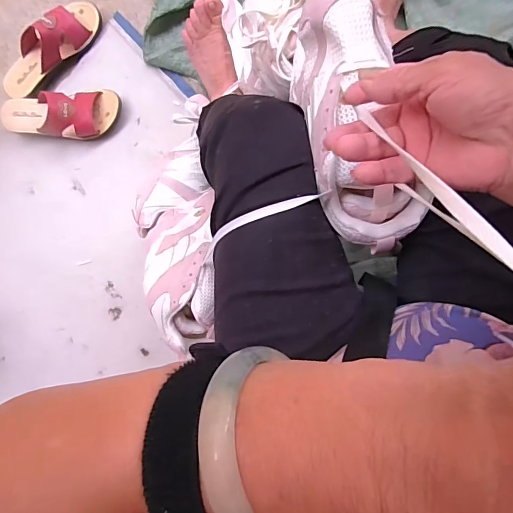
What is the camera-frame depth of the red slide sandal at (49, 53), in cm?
75.8
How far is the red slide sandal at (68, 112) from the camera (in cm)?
75.0
